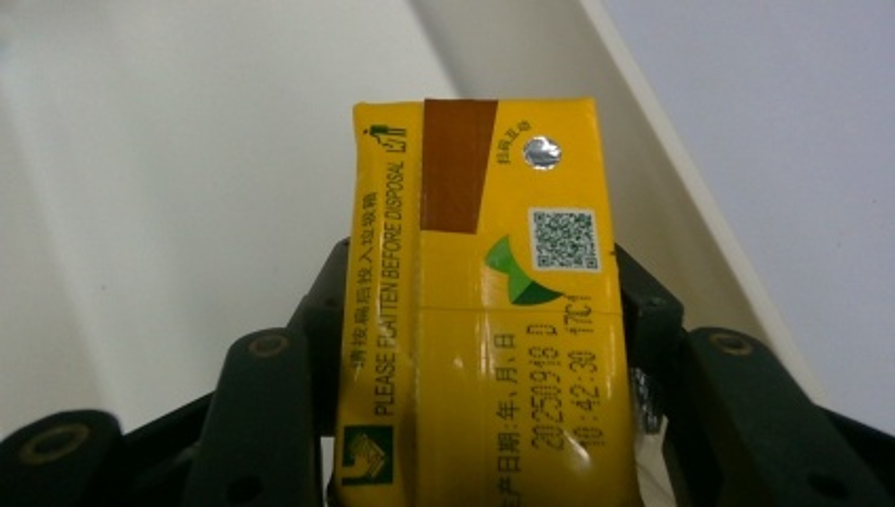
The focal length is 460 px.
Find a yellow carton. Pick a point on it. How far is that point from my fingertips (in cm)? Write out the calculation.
Where the fingertips would meet: pixel (482, 279), depth ~ 11.2 cm
Yellow carton: pixel (486, 406), depth ~ 6.9 cm
Ahead = object depth - fingertip depth = 6.9 - 11.2 = -4.3 cm
Right of the fingertips ~ -0.3 cm
Down from the fingertips ~ 1.6 cm
Distance = sqrt(ahead**2 + right**2 + down**2) = sqrt((-4.3)**2 + (-0.3)**2 + 1.6**2) = 4.6 cm
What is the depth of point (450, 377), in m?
0.07
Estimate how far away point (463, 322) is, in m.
0.07
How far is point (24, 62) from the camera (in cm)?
19.2
